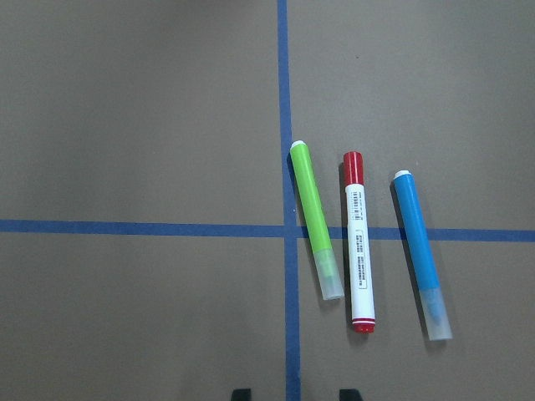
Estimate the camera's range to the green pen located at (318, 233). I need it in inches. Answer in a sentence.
The range from the camera to the green pen located at (318, 233) is 11.5 in.
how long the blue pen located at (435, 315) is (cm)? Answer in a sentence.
Judging from the image, the blue pen located at (435, 315) is about 13.0 cm long.
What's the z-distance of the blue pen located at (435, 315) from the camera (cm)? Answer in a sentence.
The blue pen located at (435, 315) has a depth from the camera of 27.2 cm.
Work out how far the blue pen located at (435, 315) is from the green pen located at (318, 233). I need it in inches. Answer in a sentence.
The green pen located at (318, 233) lies at a distance from the blue pen located at (435, 315) of about 3.9 in.
